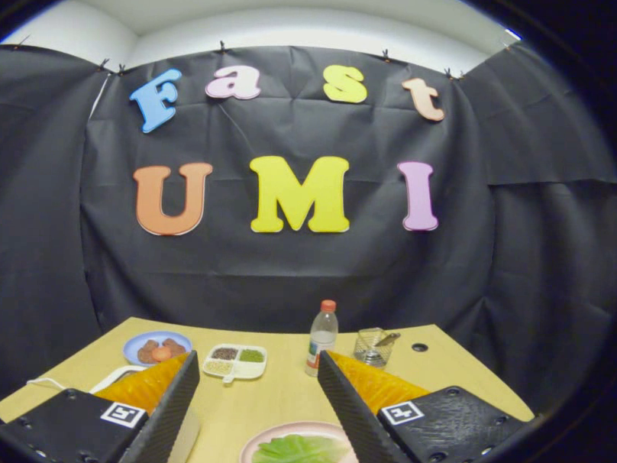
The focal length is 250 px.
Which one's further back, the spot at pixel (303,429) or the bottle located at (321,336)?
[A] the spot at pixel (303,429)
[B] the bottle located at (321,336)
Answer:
[B]
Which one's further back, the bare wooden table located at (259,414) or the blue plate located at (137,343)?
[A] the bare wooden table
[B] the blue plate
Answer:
[B]
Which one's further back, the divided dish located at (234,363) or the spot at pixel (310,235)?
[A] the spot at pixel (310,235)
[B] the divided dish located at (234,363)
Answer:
[A]
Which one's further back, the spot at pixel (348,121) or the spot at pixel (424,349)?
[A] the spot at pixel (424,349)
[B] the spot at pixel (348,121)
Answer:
[B]
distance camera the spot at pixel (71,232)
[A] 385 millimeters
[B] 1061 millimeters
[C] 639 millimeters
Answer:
[C]
